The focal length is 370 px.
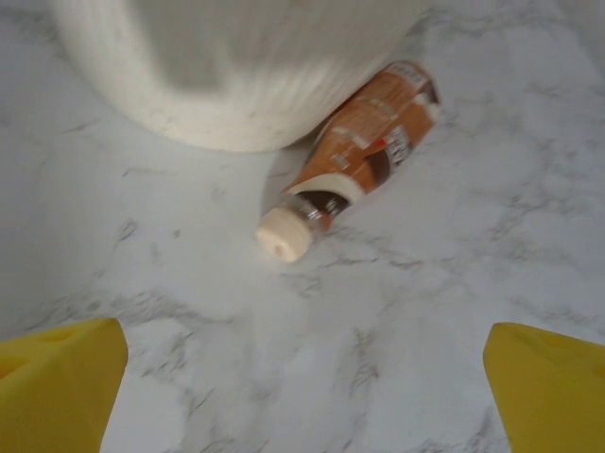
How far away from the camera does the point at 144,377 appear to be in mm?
187

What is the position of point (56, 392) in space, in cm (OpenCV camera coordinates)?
(-4.7, 3.2, 7.0)

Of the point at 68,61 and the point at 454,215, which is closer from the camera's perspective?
the point at 68,61

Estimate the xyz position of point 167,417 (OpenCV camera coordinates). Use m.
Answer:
(-0.067, 0.097, 0.185)

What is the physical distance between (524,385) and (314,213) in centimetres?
15.1

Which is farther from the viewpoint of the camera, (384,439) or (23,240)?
(384,439)

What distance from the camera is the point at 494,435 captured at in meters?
0.248

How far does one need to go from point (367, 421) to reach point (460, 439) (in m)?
0.070

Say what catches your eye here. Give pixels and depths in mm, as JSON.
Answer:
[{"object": "desk", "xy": [444, 321], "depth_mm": 267}, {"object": "bin", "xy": [236, 85], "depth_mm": 186}, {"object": "brown bottle", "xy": [364, 142], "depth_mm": 228}]

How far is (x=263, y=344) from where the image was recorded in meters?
0.215

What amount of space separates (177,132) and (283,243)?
0.097m

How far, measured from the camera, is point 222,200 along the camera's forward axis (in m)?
0.238

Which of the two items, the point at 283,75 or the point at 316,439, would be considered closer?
the point at 283,75

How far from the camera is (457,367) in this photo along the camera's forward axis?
10.10 inches

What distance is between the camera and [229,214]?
236 millimetres

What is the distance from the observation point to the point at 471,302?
28.3cm

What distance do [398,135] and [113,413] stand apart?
0.222m

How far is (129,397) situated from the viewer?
182mm
